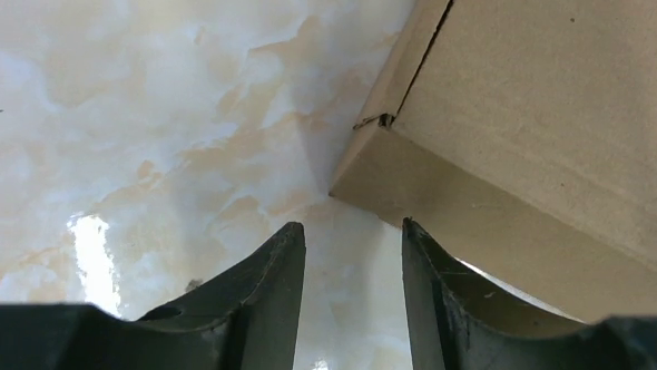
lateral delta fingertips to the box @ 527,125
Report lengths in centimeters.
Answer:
right by 4.8
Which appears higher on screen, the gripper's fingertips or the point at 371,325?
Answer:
the gripper's fingertips
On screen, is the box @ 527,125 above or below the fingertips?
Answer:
above
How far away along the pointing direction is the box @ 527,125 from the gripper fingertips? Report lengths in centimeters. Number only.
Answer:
0.6
